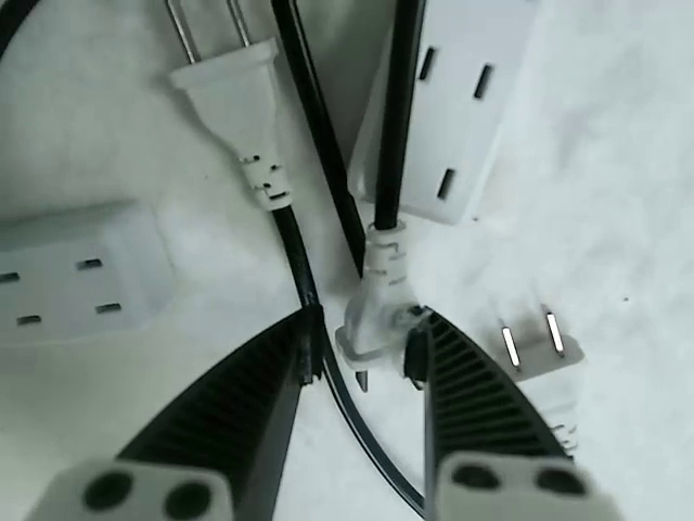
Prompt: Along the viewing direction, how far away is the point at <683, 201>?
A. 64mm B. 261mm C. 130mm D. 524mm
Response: C. 130mm

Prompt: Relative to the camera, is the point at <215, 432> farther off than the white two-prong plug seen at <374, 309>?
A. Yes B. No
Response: B. No

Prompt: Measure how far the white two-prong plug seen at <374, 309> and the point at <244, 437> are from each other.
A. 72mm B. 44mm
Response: B. 44mm

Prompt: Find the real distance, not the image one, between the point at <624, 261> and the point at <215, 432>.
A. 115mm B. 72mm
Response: A. 115mm

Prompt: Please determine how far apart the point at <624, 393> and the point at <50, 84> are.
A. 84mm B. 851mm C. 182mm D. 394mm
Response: C. 182mm

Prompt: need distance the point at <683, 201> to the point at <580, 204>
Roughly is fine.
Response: 27mm.

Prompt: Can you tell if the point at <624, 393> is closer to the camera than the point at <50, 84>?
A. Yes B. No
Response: B. No

